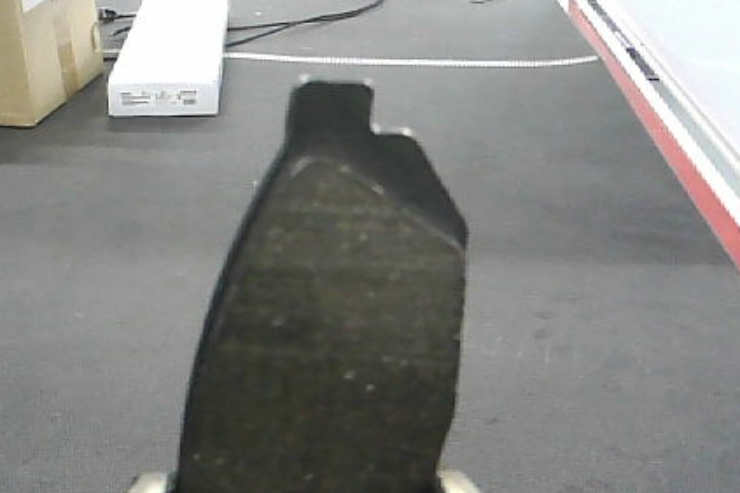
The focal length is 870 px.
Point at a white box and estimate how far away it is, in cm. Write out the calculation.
Pixel: (165, 72)
Opposite edges: (121, 50), (223, 50)
Apparent size = 223 − 121 = 102 px
Actual size ≈ 13.8 cm
Depth = focal length × actual size / apparent size = 870 × 13.8 / 102 = 117.7 cm
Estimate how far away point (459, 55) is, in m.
1.338
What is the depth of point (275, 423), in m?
0.117
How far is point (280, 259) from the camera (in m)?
0.113
